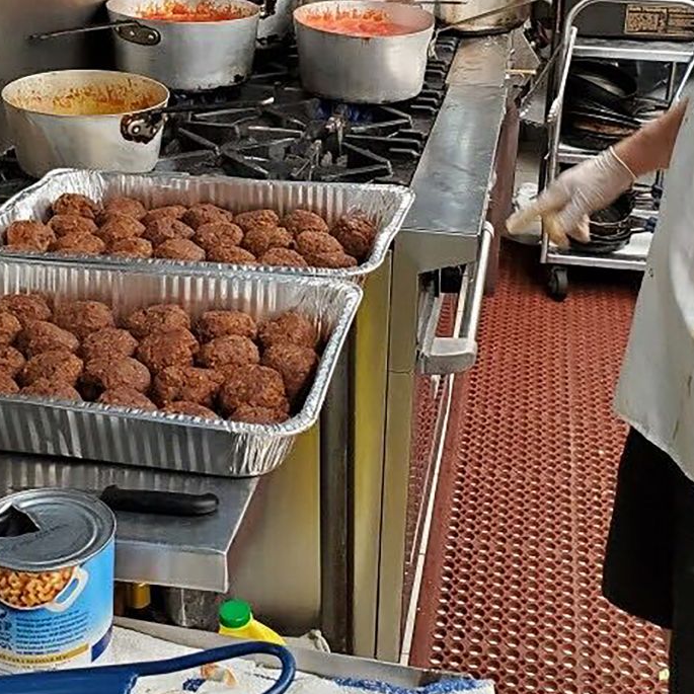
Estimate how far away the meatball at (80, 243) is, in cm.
155.6
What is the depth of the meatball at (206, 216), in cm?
170.3
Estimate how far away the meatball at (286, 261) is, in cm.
156.4
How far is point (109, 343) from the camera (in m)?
1.34
